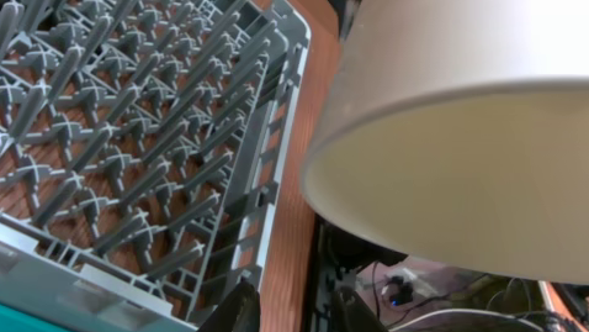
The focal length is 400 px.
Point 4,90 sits 33.5 cm from the camera.
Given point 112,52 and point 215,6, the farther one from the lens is point 215,6.
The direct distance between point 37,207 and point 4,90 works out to 10.6 cm.
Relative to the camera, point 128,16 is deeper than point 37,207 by 15.7 cm.
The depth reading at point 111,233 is 32.4 cm.
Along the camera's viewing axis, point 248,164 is 47.0 cm out.
